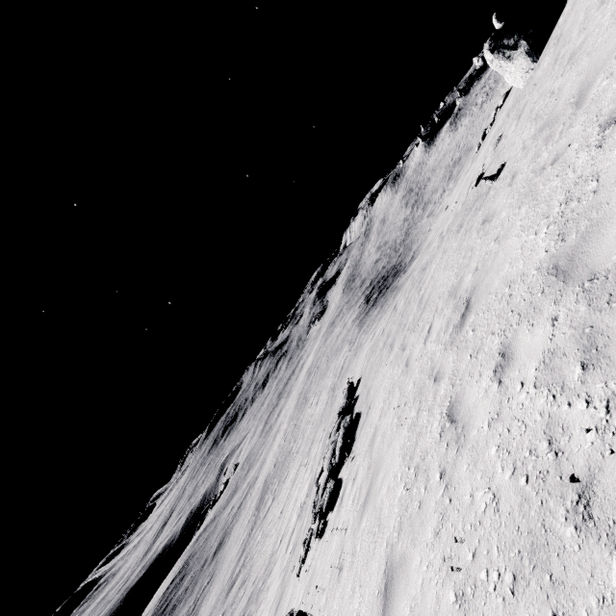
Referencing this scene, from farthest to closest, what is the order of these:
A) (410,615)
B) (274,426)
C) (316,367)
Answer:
(274,426) → (316,367) → (410,615)

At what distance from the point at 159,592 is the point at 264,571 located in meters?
56.2

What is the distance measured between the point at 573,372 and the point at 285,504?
28.9 metres

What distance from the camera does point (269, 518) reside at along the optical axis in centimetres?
2825

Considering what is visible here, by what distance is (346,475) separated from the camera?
952 cm

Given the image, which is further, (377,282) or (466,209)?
(377,282)

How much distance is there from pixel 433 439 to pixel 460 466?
1.05 m

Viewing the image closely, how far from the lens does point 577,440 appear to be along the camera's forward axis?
6.90 feet

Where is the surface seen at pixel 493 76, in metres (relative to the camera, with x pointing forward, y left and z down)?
(61.66, -37.09, -46.34)

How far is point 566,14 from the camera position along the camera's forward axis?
11.0m

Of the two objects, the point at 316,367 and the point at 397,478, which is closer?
the point at 397,478

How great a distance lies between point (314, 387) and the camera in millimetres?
40438

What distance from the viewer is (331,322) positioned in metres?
78.1

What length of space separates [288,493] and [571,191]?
29.6 meters

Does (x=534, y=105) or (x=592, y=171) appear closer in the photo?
(x=592, y=171)

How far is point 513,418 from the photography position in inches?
114

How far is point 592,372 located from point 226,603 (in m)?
34.2

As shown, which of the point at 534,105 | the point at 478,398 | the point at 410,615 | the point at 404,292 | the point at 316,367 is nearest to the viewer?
the point at 410,615

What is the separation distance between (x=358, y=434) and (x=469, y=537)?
8.01 meters

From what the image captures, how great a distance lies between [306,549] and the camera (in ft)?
37.5

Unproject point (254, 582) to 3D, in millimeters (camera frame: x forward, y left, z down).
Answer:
(22219, 3854, 19823)

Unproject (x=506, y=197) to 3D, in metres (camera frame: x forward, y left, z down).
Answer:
(6.96, -4.49, -2.49)

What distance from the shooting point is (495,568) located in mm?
2244
